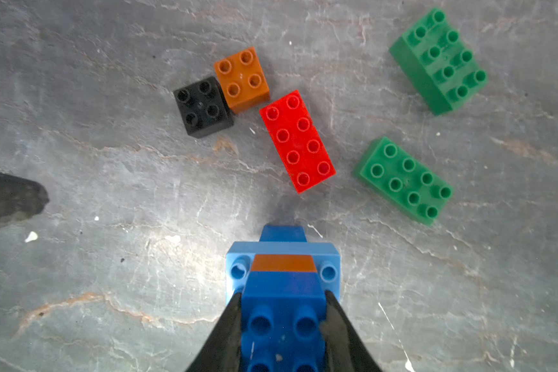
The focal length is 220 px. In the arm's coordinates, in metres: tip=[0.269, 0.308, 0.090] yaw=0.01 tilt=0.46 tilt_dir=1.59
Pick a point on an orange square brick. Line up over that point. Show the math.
Orange square brick: at (238, 70)
Going straight down, the gripper lands at: (283, 301)
Offset right in the picture ≈ -0.034 m
Offset up in the picture ≈ 0.123 m
Picture right, in the arm's axes = (cos(yaw), sin(yaw)) = (cos(0.01), sin(0.01)) = (1.000, 0.010)
Picture up, in the arm's axes = (-sin(yaw), cos(yaw)) = (-0.010, 1.000)
Move = offset right × picture right + offset up × picture up = -0.034 × (1.000, 0.010) + 0.123 × (-0.010, 1.000) = (-0.035, 0.123) m
Goal = tip + move = (0.269, 0.308) + (-0.035, 0.123) = (0.234, 0.431) m
Length of the move = √((-0.035)² + 0.123²) = 0.128 m
Lined up before moving (within 0.02 m)? 0.128 ≥ 0.02, so no
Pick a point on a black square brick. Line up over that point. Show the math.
Black square brick: at (206, 113)
Going straight down, the gripper lands at: (283, 301)
Offset right in the picture ≈ -0.055 m
Offset up in the picture ≈ 0.094 m
Picture right, in the arm's axes = (cos(yaw), sin(yaw)) = (cos(0.01), sin(0.01)) = (1.000, 0.010)
Picture up, in the arm's axes = (-sin(yaw), cos(yaw)) = (-0.010, 1.000)
Move = offset right × picture right + offset up × picture up = -0.055 × (1.000, 0.010) + 0.094 × (-0.010, 1.000) = (-0.056, 0.093) m
Goal = tip + move = (0.269, 0.308) + (-0.056, 0.093) = (0.213, 0.401) m
Length of the move = √((-0.056)² + 0.093²) = 0.109 m
Lined up before moving (within 0.02 m)? 0.109 ≥ 0.02, so no
